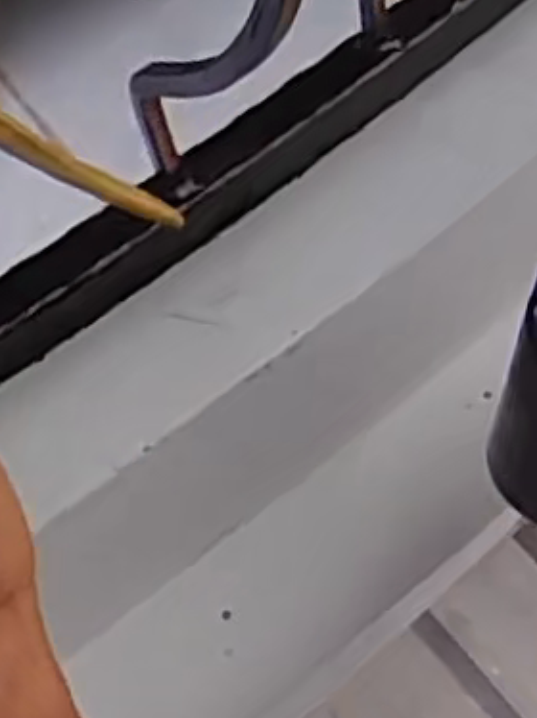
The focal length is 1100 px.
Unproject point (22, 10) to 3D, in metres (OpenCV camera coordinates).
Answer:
(-0.181, -0.256, 0.873)

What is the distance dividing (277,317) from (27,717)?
30.4cm

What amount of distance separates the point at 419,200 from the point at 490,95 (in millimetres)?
77

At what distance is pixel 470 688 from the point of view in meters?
1.509

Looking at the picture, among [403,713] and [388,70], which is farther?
[403,713]

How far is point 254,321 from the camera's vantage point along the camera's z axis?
55.6 centimetres

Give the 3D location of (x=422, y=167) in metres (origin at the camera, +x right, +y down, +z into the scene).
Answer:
(0.083, -0.101, 0.596)

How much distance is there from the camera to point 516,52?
0.621 meters

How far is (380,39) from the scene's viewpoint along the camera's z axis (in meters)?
0.556

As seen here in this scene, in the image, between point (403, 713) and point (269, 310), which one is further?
point (403, 713)

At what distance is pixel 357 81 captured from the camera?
0.551 m

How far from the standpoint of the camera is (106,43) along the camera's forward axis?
908mm

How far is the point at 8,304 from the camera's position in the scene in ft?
1.621

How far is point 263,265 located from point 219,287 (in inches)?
1.01

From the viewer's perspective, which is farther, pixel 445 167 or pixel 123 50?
pixel 123 50

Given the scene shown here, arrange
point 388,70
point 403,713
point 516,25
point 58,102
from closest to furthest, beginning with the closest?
point 388,70, point 516,25, point 58,102, point 403,713

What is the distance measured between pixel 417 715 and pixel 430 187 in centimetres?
107.0

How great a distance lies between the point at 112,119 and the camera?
896 millimetres

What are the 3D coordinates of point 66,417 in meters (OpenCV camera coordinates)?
(-0.092, 0.027, 0.516)

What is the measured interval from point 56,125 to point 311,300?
1.298 ft

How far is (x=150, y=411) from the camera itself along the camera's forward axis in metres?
0.524

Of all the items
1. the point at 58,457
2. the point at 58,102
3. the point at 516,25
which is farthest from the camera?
the point at 58,102
